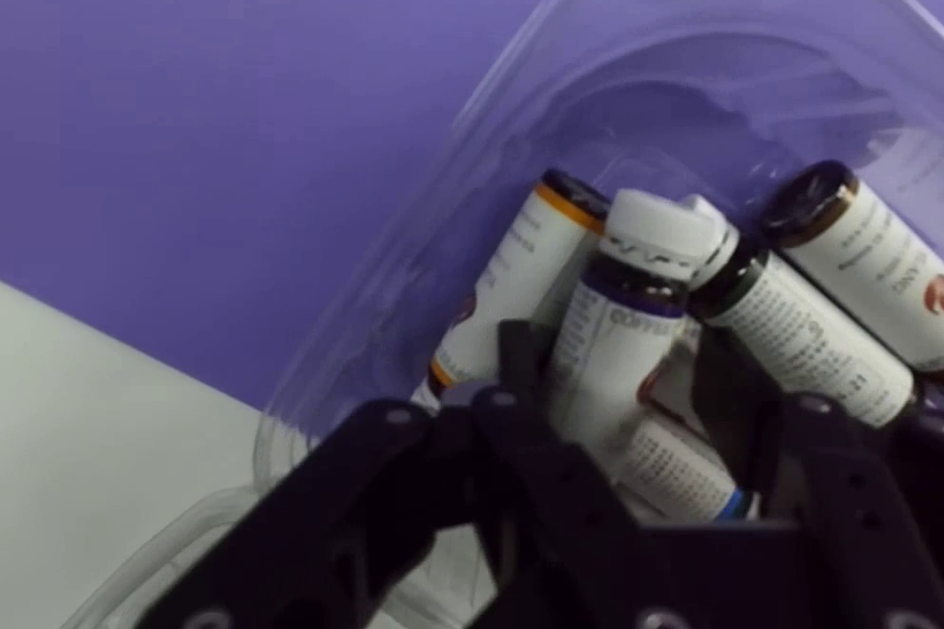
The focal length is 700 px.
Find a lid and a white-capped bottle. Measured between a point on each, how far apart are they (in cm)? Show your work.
Lid: at (655, 230), depth ≈ 14.7 cm
White-capped bottle: at (528, 280), depth ≈ 16.0 cm
Offset in the image plane ≈ 2.8 cm
Depth offset = 16.0 − 14.7 = 1.3 cm
Total distance = √(offset in the image plane² + depth offset²) = √(2.8² + 1.3²) = 3.1 cm
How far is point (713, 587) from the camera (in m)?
0.085
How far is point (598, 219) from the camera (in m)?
0.158
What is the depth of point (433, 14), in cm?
16.8
